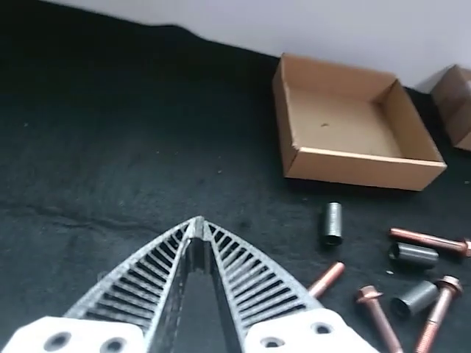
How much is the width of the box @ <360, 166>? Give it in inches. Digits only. 6.1
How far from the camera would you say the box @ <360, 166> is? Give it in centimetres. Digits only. 30.4
